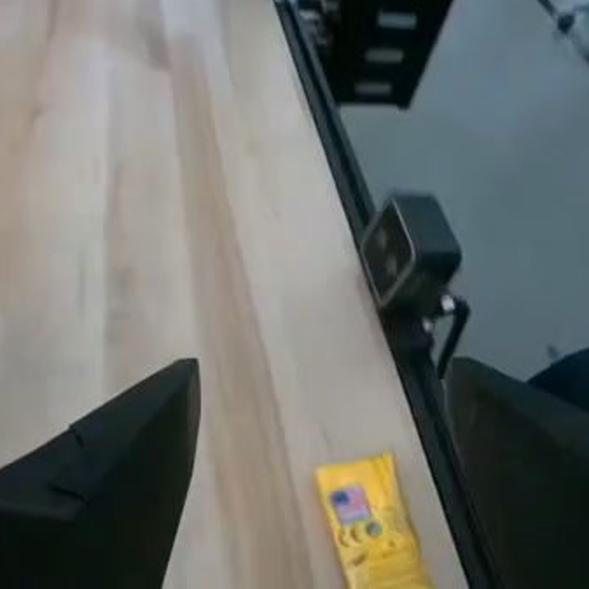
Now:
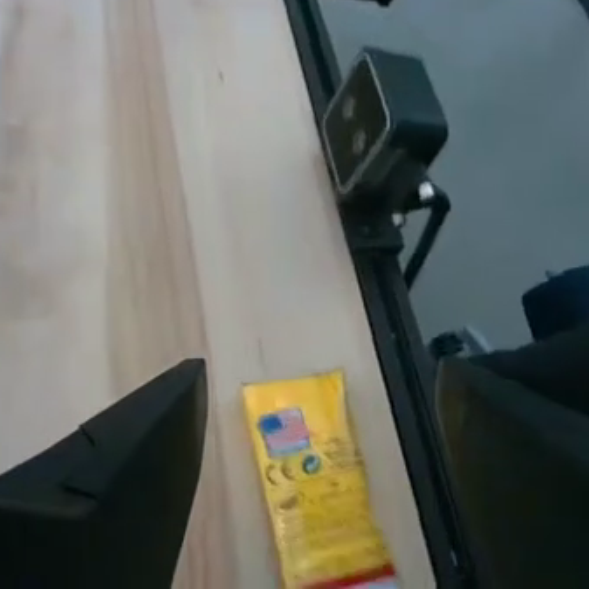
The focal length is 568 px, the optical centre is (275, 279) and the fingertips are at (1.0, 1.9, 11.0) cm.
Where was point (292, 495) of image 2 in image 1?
[360, 554]
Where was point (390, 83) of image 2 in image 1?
[413, 221]
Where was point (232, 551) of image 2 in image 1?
out of view
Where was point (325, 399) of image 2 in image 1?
[380, 476]
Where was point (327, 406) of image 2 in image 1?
[382, 481]
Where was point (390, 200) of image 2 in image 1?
[420, 310]
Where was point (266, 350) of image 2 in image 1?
[331, 439]
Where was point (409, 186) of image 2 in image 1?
[434, 299]
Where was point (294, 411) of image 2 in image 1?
[356, 486]
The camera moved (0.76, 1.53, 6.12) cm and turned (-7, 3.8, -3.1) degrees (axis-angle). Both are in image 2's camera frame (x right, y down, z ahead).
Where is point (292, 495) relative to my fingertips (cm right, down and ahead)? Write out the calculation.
Match in image 1: (360, 554)
Lens distortion: small, but the parallax is too slight for a reliable depth
Estimated depth ~ 16.4 cm
Right of the camera = (x - centre x) * depth / focal length = (292 - 275) * 16.4 / 568 = 0.5 cm
Down from the camera = (y - centre y) * depth / focal length = (495 - 279) * 16.4 / 568 = 6.2 cm
From the fingertips = (right, down, depth) - fingertips = (0.5, 6.2, 16.4) - (1.0, 1.9, 11.0) = (-0.5, 4.3, 5.4) cm
Is that point where the fingertips would close? no
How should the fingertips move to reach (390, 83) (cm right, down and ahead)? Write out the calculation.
Match in image 1: (413, 221)
Lens distortion: small
Without the rotation = (413, 221) rotated by (7, -3.8, 3.1) degrees = (381, 158)
Disparity in y = 158 - 83 = 75 px
Pixels from centre = 158 - 279 = -121 px
Depth = (focal length * move down - pixels from centre * move ahead) / disparity = (568 * 1.53 - (-121) * 6.12) / 75 = (869.04 - (-740.52)) / 75 = 1609.56 / 75 = 21.5 cm
Right of the camera = (x - centre x) * depth / focal length = (390 - 275) * 21.5 / 568 = 4.4 cm
Down from the camera = (y - centre y) * depth / focal length = (83 - 279) * 21.5 / 568 = -7.4 cm
From the fingertips = (right, down, depth) - fingertips = (4.4, -7.4, 21.5) - (1.0, 1.9, 11.0) = (3.4, -9.3, 10.5) cm
Is that point where the fingertips would close? no
